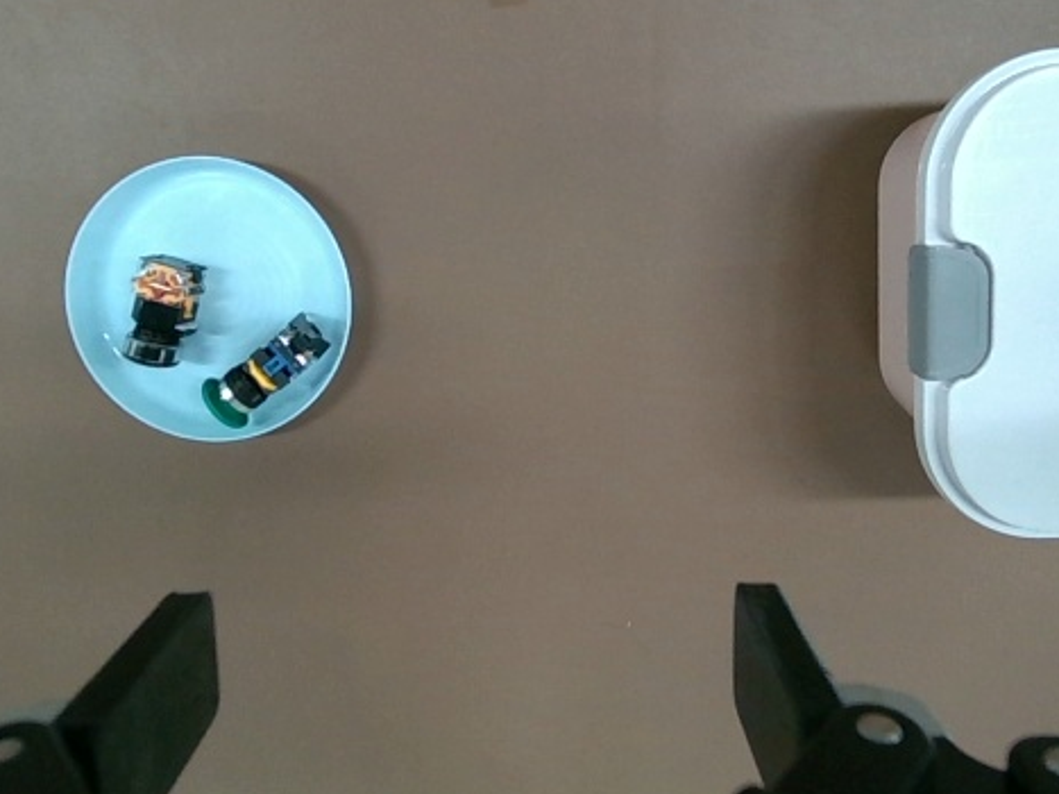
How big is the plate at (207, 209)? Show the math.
Physical span ≈ 18.3 cm
Opposite edges: (64, 299), (350, 299)
Apparent span = 350 - 64 = 286 px
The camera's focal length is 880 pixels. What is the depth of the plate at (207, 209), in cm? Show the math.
Distance = focal length * physical span / apparent span = 880 * 18.3 / 286 = 56.3 cm
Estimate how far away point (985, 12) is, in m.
0.54
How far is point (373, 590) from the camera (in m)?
0.60
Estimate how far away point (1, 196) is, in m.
0.57
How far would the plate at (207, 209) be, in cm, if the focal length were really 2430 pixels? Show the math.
Distance = focal length * physical span / apparent span = 2430 * 18.3 / 286 = 155.5 cm
